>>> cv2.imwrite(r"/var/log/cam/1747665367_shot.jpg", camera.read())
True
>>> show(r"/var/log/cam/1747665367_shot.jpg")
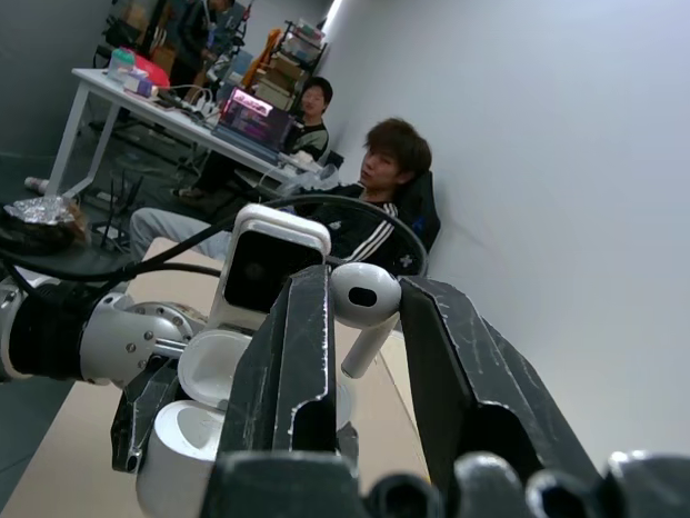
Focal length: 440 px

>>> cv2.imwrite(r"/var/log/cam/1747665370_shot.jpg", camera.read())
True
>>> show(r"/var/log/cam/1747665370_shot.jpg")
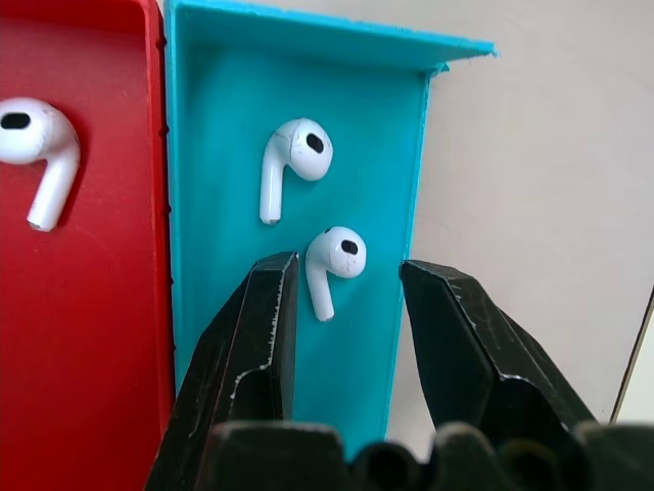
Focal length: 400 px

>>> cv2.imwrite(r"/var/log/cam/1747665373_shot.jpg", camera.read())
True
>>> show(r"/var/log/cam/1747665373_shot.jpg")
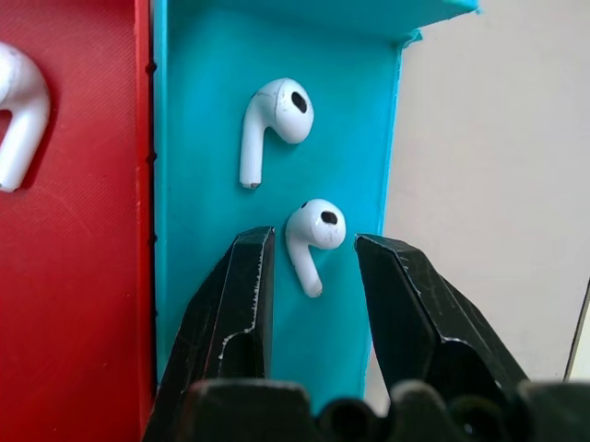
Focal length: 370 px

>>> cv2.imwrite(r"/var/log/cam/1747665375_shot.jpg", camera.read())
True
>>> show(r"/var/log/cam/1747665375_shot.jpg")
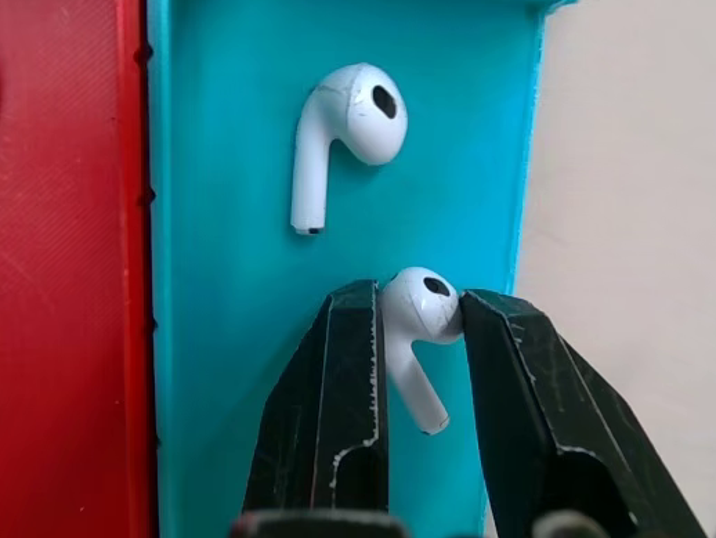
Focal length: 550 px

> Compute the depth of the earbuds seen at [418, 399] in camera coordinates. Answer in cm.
~10.4 centimeters.
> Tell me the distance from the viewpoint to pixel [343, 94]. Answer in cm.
~8.9 centimeters.
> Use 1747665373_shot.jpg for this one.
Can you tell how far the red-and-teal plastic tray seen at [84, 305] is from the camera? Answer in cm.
~9.7 centimeters.
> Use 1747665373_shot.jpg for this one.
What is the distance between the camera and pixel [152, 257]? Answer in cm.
~8.9 centimeters.
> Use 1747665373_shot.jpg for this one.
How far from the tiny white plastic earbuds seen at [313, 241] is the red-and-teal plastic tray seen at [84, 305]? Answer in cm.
~6.5 centimeters.
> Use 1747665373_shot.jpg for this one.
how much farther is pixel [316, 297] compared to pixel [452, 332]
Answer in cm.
~5.6 centimeters.
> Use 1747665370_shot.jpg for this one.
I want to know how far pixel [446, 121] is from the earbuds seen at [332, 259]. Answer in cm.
~5.9 centimeters.
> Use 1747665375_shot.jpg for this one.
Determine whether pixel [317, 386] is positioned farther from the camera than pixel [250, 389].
No.
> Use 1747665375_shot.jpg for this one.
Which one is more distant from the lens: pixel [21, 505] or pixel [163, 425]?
Pixel [21, 505].
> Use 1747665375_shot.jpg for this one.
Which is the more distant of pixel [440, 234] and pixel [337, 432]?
Pixel [440, 234].
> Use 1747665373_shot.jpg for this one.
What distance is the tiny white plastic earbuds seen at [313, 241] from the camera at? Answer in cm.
~10.8 centimeters.
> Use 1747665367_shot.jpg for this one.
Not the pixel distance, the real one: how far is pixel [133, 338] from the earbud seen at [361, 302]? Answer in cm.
~19.6 centimeters.
